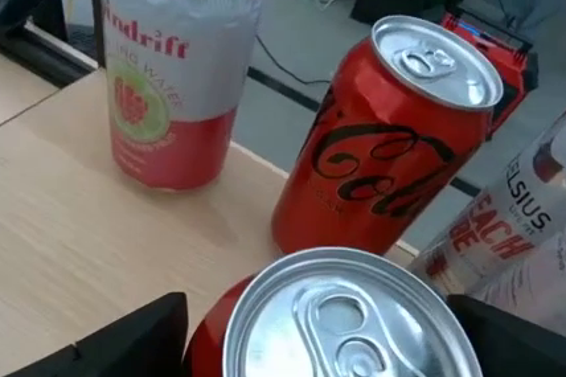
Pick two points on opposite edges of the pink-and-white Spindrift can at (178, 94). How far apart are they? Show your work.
Actual size ≈ 6.0 cm
Edges: (109, 94), (241, 94)
Size in the image = 241 - 109 = 132 px
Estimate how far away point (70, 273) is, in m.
0.203
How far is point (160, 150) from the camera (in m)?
0.210
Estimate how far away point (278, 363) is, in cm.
7.9
